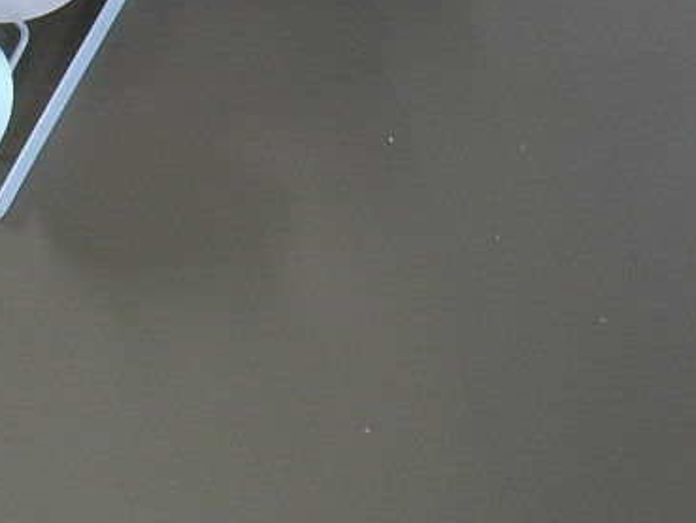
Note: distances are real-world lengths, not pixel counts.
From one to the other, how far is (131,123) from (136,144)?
10 millimetres

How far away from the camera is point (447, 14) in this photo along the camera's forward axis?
0.411 metres

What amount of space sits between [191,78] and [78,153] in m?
0.064

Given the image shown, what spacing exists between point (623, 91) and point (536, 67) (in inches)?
1.60

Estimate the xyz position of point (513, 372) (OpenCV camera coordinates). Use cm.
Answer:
(7.5, 5.1, 39.9)

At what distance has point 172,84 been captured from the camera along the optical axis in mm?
412

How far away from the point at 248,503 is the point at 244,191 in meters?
0.144

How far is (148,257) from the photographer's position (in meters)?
0.407

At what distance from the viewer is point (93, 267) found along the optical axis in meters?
0.407

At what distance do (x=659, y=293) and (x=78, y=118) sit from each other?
28.0 cm

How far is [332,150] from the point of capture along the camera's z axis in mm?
408

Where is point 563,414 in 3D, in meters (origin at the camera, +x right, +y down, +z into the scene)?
(0.097, 0.069, 0.397)

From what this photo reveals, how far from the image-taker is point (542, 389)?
0.398 m

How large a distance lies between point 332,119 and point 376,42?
1.61 inches

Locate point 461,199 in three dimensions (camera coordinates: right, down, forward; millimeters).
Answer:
(52, -28, 405)

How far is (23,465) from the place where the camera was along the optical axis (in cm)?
40.1

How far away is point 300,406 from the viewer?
400 millimetres

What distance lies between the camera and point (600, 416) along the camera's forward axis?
0.396m
